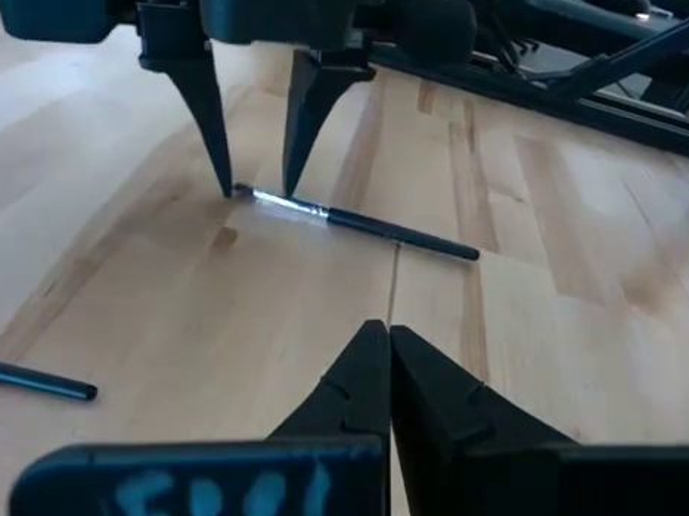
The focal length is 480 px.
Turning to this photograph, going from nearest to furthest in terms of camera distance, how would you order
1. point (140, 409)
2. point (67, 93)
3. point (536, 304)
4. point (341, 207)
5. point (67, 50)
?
point (140, 409) → point (536, 304) → point (341, 207) → point (67, 93) → point (67, 50)

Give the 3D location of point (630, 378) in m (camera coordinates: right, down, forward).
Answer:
(0.129, 0.054, 0.213)

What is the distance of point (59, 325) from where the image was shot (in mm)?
168

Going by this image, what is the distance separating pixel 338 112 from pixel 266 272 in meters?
0.195

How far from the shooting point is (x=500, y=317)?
0.225m

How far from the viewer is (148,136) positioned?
277 mm

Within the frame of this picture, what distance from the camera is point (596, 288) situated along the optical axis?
0.262m

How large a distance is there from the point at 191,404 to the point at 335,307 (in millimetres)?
73

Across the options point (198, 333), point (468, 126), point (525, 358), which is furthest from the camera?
point (468, 126)

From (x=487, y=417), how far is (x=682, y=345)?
23.4 cm

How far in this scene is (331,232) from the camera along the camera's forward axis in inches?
9.70

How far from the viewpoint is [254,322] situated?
189 mm

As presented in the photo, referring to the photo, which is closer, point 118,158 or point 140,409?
point 140,409

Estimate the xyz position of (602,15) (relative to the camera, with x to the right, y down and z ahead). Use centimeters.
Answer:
(38.8, -36.5, 70.9)

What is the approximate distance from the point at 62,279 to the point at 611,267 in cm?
28.7

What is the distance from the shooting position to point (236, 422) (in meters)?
0.155

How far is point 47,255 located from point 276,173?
0.422ft

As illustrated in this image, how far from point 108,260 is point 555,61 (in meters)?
0.706

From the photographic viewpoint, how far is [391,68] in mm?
476

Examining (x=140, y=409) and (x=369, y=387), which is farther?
(x=140, y=409)

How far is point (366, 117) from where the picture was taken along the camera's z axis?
37.1cm

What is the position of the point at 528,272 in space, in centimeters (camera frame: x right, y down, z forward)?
(10.1, 0.8, 26.0)

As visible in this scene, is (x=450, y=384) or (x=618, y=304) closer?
(x=450, y=384)
